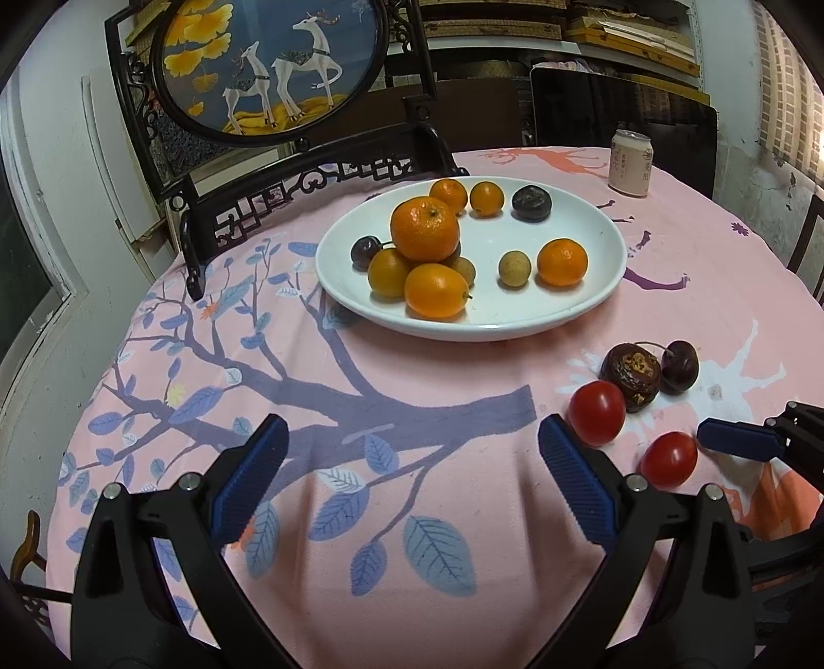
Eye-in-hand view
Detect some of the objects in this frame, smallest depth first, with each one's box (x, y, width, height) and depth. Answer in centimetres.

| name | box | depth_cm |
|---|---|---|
| red cherry tomato | [567, 380, 59, 67] | 12.7 |
| dark brown dried fruit | [599, 343, 62, 70] | 14.2 |
| white plate | [316, 177, 311, 165] | 20.6 |
| dark brown dried fruit | [512, 185, 40, 37] | 28.3 |
| white beverage can | [608, 129, 46, 69] | 30.0 |

